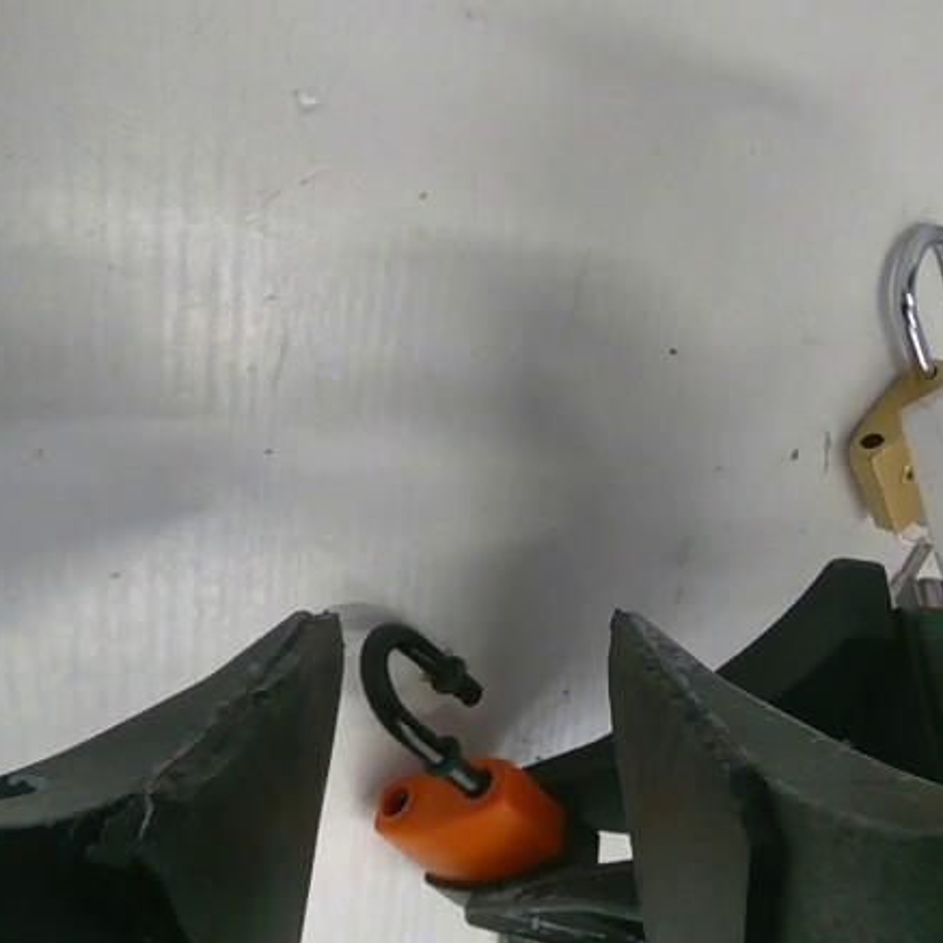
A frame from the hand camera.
Moving leftward in the image from the orange padlock at (467, 818), is the gripper heading toward or away from the brass padlock at (881, 458)? Answer: Away from
After applying np.flipud to the image, which would appear higher, the orange padlock at (467, 818) or the brass padlock at (881, 458)? Answer: The orange padlock
In pixel coordinates with the origin at the top-left and y increasing downward, which has the smaller y value: the brass padlock at (881, 458) or the orange padlock at (467, 818)? Answer: The brass padlock
